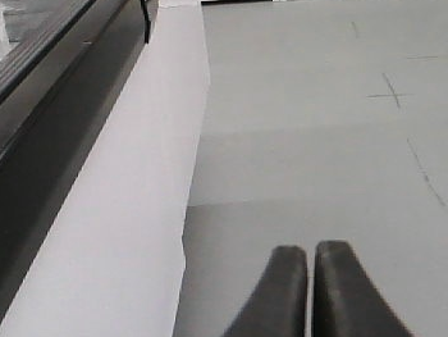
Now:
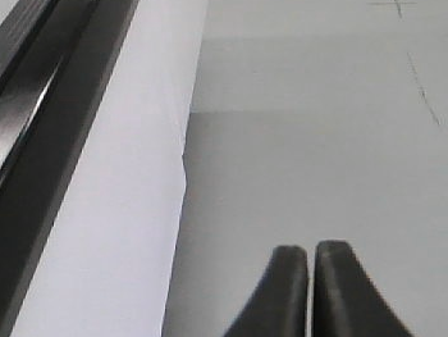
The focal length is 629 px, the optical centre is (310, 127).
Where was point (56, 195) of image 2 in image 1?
[43, 219]
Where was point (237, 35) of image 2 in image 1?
[238, 130]
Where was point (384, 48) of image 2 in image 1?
[384, 136]
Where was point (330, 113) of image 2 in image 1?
[334, 200]
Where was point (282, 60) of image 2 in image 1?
[283, 152]
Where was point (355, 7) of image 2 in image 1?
[353, 99]
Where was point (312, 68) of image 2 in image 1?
[314, 158]
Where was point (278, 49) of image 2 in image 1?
[279, 141]
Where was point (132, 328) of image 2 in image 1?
out of view
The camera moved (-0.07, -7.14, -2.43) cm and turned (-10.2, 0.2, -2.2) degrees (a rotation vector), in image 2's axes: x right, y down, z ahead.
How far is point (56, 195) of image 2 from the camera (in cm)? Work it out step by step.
Match in image 1: (43, 219)
Lens distortion: small
With the camera's turn undone = (43, 219) rotated by (10.2, -0.2, 2.2) degrees = (42, 96)
Disparity in y = 96 - 195 = -99 px
Pixels from centre = 96 - 127 = -31 px
Depth = (focal length * move down - pixels from centre * move ahead) / disparity = (629 * (-7.14) - (-31) * (-2.43)) / (-99) = (-4491.06 - 75.33) / (-99) = -4566.39 / (-99) = 46.1 cm
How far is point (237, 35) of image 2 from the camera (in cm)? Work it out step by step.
Match in image 1: (238, 130)
Lens distortion: small
With the camera's turn undone = (238, 130) rotated by (10.2, -0.2, 2.2) degrees = (237, 14)
Disparity in y = 14 - 35 = -21 px
Pixels from centre = 14 - 127 = -113 px
Depth = (focal length * move down - pixels from centre * move ahead) / disparity = (629 * (-7.14) - (-113) * (-2.43)) / (-21) = (-4491.06 - 274.59) / (-21) = -4765.65 / (-21) = 226.9 cm
